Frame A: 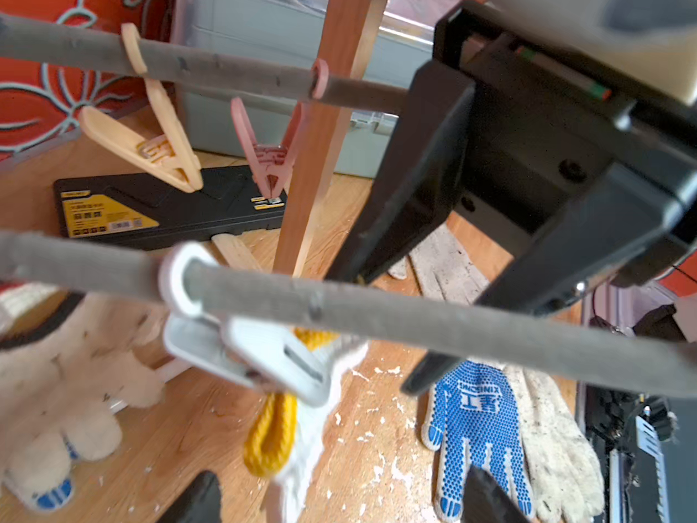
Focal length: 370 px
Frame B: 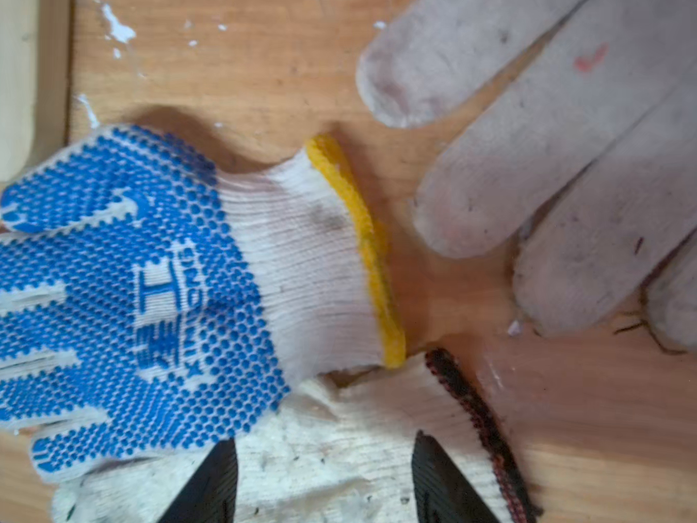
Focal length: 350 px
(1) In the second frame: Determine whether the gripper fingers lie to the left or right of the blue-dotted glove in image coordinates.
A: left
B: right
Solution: B
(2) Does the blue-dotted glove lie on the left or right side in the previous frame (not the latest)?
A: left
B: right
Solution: B
